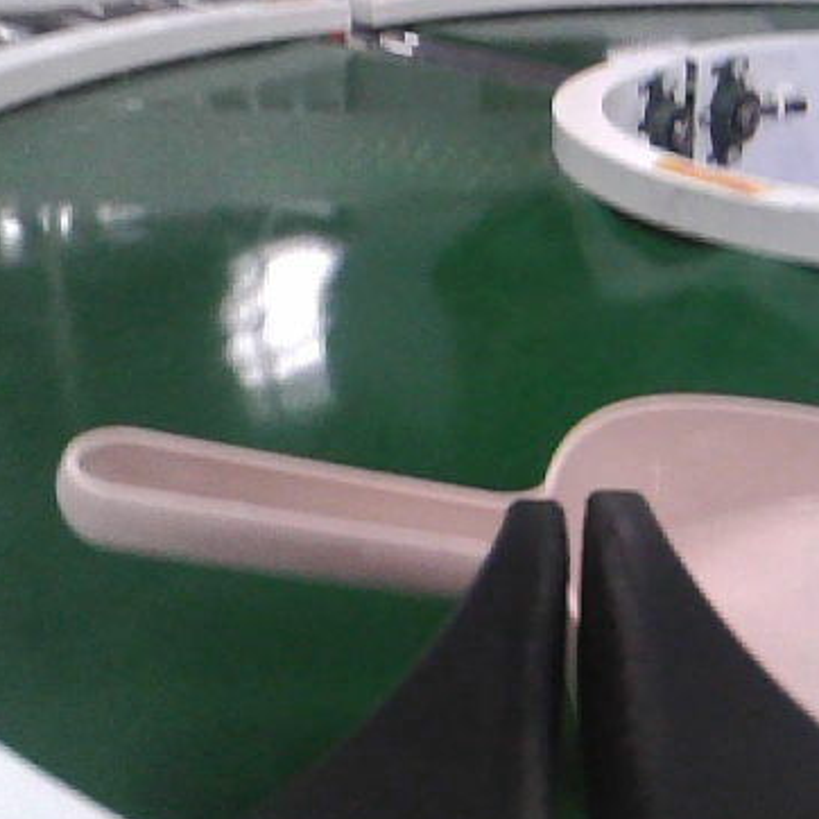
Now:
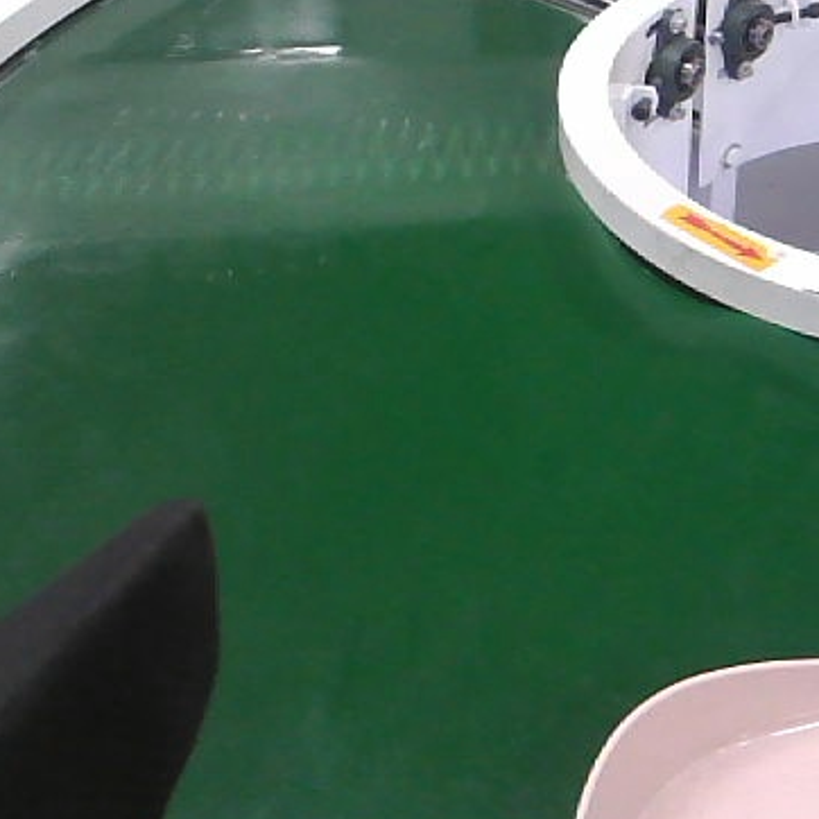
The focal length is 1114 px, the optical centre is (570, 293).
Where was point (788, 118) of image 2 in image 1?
hidden
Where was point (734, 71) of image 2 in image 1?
[722, 156]
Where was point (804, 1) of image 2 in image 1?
[788, 96]
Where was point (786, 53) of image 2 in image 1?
[771, 146]
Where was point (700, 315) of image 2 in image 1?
[692, 252]
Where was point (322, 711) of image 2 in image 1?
hidden
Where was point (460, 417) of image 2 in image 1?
[444, 309]
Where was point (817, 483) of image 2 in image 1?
[817, 353]
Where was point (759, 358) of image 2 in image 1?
[753, 278]
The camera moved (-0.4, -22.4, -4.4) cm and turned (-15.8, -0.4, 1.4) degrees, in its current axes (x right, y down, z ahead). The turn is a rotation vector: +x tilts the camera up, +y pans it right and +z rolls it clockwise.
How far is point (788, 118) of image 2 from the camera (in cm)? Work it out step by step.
Same point in image 1: hidden, so can't triangulate
Depth ~ 115.9 cm
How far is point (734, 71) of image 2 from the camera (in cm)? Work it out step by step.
Same point in image 1: (722, 156)
Lens distortion: small
Without the rotation = (722, 156) rotated by (15.8, 0.4, -1.4) degrees = (734, -180)
Parallax in y = -180 - 71 = -251 px
Pixels from centre = -180 - 293 = -473 px
Depth = (focal length * move down - pixels from centre * move ahead) / parallax = (1114 * (-22.4) - (-473) * (-4.4)) / (-251) = (-24953.6 - 2081.2) / (-251) = -27034.8 / (-251) = 107.7 cm
